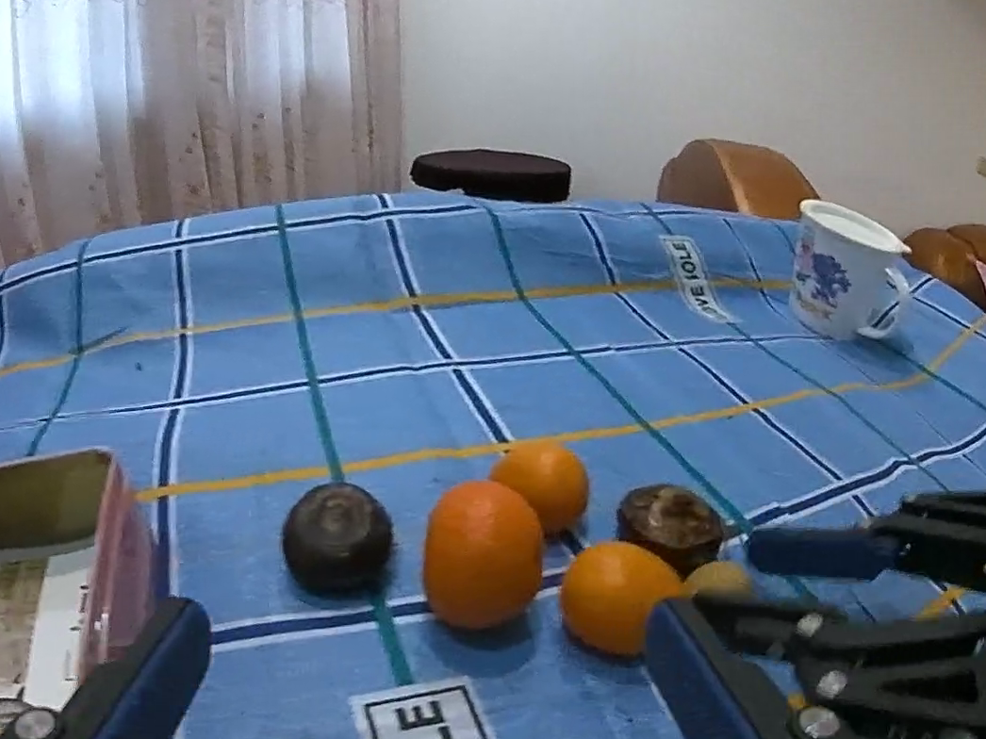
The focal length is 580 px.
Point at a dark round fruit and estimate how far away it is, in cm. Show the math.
Location: (338, 533)
Opposite edges: (282, 538), (392, 538)
Apparent size = 392 - 282 = 110 px
Physical size ~ 3.8 cm
Distance from the camera = focal length * physical size / apparent size = 580 * 3.8 / 110 = 20.0 cm
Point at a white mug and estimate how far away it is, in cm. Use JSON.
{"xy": [842, 270], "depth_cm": 35.1}
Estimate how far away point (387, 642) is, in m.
0.178
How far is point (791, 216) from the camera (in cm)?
108.6
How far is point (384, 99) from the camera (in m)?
2.084
